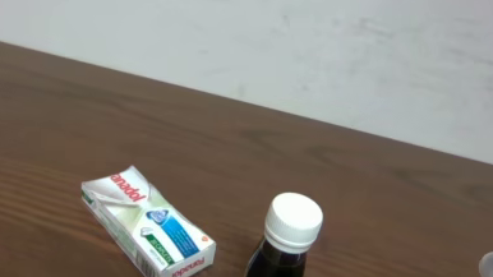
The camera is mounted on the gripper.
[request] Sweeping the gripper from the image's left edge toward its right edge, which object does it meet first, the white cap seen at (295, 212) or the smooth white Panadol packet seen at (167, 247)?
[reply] The smooth white Panadol packet.
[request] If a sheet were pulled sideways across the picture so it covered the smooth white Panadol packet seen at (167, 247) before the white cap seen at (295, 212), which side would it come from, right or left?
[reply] Left.
